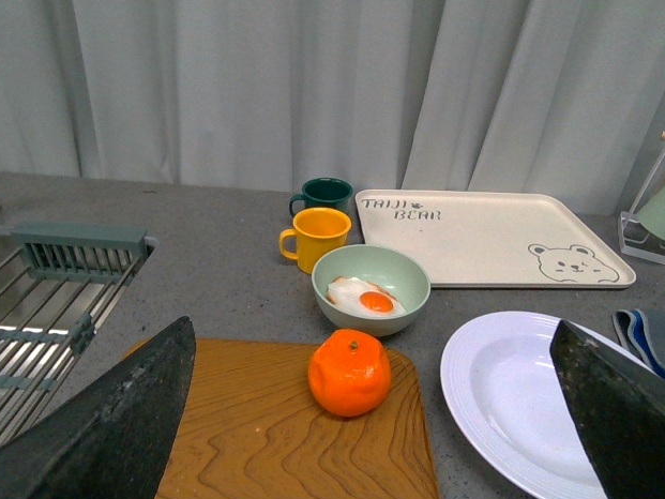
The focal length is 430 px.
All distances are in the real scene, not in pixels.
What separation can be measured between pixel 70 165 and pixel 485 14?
750 mm

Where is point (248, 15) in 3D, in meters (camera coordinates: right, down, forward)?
(-0.123, -0.344, 0.627)

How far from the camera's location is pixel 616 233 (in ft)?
2.36

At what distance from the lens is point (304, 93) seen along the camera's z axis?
0.70 meters

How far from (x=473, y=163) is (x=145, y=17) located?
580 millimetres

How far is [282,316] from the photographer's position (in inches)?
19.73

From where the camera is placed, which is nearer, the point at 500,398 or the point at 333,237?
the point at 500,398

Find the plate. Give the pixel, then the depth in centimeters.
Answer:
[514,399], 41.4 centimeters

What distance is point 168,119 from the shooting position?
2.419 ft

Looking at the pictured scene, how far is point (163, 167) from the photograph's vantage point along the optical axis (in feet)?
2.56

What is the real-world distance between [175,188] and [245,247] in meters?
0.25

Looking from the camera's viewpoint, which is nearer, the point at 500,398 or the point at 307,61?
the point at 500,398

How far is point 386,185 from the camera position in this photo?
765 millimetres

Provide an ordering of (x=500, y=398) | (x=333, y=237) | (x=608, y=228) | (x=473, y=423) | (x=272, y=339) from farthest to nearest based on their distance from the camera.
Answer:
(x=608, y=228)
(x=333, y=237)
(x=272, y=339)
(x=500, y=398)
(x=473, y=423)

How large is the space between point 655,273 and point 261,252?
58.1 cm

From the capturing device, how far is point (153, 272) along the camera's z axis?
1.848 feet

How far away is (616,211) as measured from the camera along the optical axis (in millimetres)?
768

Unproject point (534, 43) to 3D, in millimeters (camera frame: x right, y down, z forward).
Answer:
(295, -300, 623)
